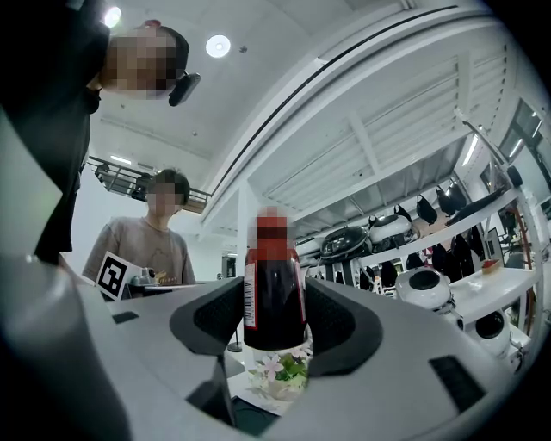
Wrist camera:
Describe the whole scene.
A gripper holds a dark bottle with a red top between its black fingers, with some pink flowers and green leaves just beyond it. Two people with blurred faces are on the left, one leaning in from above and the other near a black and white square marker. On the right, curved white shelves hold white and black equipment in a bright room with a high white ceiling.
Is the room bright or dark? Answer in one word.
Bright
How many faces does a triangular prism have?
A triangular prism has five faces.
How far away does the small bottle at (274, 288) sit from the point where this was shot?
The small bottle at (274, 288) lies at roughly 9 centimetres from the camera.
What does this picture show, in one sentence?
It shows a wide-angle view of a gripper holding a dark bottle with a red top in a large indoor room, with two people to the left and shelves of equipment to the right.
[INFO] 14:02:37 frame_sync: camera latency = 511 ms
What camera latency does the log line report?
The log line reports a camera latency of 511 ms.
